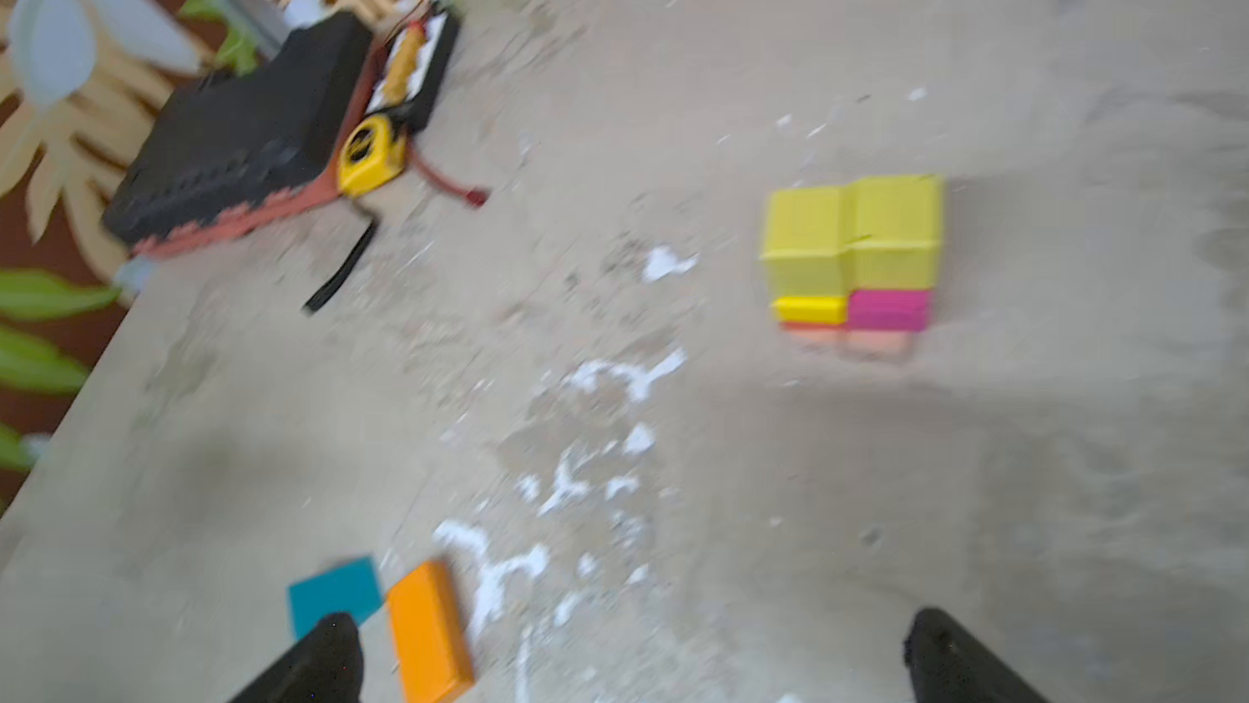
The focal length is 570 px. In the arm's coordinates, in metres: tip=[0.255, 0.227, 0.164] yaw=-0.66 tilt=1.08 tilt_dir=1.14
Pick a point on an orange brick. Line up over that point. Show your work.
Orange brick: pixel (429, 651)
Where the gripper would land: (780, 678)
Offset right in the picture: about -0.154 m
Offset up in the picture: about 0.013 m
Picture right, in the arm's axes = (cos(yaw), sin(yaw)) = (cos(-0.66), sin(-0.66)) = (0.790, -0.613)
Picture up, in the arm's axes = (-sin(yaw), cos(yaw)) = (0.613, 0.790)
Move = offset right * picture right + offset up * picture up = -0.154 * (0.790, -0.613) + 0.013 * (0.613, 0.790) = (-0.114, 0.105) m
New position = tip + move = (0.255, 0.227) + (-0.114, 0.105) = (0.141, 0.332) m
Distance to move = sqrt((-0.114)^2 + 0.105^2) = 0.155 m
Lined up before the move (within 0.02 m)? 0.155 >= 0.02, so no
